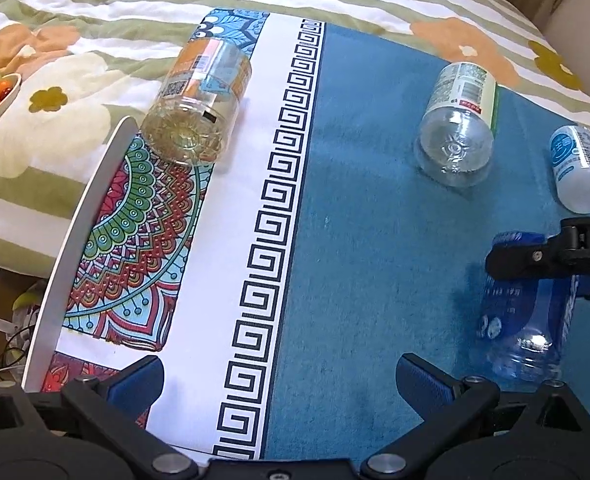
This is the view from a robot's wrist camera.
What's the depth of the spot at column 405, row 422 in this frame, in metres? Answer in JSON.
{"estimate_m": 0.202}
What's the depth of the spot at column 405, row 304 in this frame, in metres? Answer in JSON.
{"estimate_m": 0.236}
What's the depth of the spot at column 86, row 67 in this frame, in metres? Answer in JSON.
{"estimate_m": 0.546}
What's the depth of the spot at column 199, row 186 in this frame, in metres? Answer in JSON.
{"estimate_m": 0.252}
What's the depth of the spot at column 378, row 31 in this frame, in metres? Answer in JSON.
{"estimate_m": 0.695}
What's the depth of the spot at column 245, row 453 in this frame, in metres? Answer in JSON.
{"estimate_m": 0.174}
